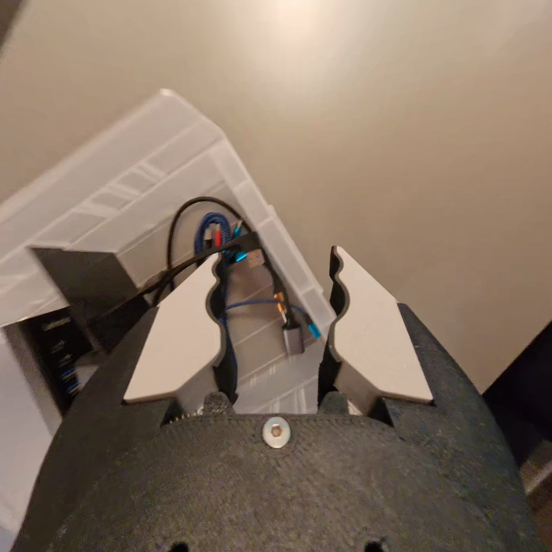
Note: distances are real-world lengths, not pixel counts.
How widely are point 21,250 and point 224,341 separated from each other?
7.22 inches

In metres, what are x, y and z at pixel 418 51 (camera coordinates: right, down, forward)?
(0.124, -0.195, 0.202)

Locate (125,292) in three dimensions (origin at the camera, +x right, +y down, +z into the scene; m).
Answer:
(-0.139, 0.016, 0.214)

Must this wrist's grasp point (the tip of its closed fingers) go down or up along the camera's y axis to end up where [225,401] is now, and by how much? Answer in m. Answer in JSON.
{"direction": "down", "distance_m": 0.048}

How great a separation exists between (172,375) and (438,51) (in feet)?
1.022

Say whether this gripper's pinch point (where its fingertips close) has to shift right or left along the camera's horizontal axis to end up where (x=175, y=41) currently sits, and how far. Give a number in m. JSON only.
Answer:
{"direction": "left", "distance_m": 0.089}

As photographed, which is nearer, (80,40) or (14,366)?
(80,40)

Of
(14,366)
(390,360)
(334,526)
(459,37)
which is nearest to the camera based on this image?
(334,526)

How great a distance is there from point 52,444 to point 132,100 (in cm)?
26.8

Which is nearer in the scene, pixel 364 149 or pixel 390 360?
pixel 390 360

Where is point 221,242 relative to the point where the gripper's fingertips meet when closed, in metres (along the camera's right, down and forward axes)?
(-0.050, -0.015, 0.059)

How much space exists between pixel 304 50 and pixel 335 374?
0.265m

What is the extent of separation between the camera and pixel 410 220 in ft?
0.719

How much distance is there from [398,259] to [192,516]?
0.234m

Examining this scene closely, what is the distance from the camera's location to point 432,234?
220 millimetres

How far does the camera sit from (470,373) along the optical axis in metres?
0.236

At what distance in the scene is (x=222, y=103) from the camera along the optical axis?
211 millimetres

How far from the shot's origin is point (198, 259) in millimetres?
210

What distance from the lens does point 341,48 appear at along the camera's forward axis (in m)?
0.203

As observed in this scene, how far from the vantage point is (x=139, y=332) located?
0.080 meters

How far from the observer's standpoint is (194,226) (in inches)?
8.87

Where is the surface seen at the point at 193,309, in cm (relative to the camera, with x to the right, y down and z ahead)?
(-3.2, 1.3, 9.0)

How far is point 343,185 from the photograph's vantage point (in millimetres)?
217

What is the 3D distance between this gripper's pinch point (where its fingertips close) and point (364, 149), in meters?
0.143

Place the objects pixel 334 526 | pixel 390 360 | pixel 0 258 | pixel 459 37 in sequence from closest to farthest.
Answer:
pixel 334 526 → pixel 390 360 → pixel 0 258 → pixel 459 37

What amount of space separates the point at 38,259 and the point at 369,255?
0.854ft

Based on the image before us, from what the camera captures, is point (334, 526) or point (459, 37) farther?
point (459, 37)
